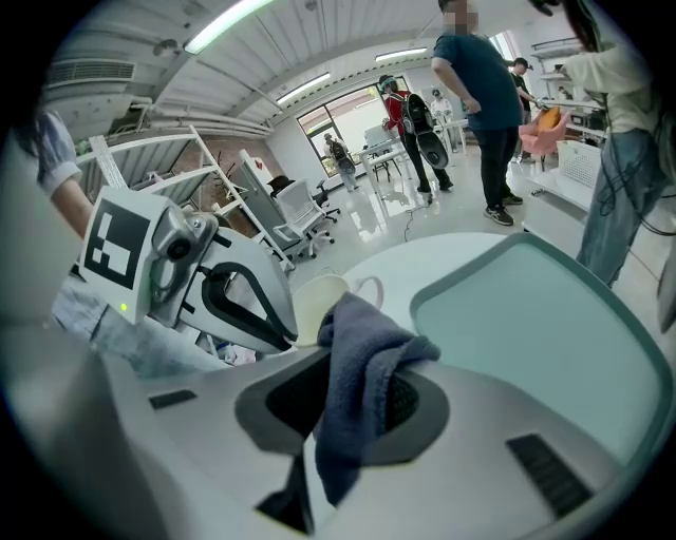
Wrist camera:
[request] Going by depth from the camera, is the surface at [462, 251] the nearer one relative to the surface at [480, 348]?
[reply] No
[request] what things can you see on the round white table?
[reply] a mug and a tray
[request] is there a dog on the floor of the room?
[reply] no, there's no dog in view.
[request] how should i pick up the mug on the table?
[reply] grip it by the handle or around its sides and keep it upright.
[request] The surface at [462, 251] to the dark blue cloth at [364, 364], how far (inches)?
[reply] 9.7 inches
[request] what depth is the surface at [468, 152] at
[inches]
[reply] 93.0 inches
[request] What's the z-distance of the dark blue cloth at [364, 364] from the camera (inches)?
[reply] 3.1 inches
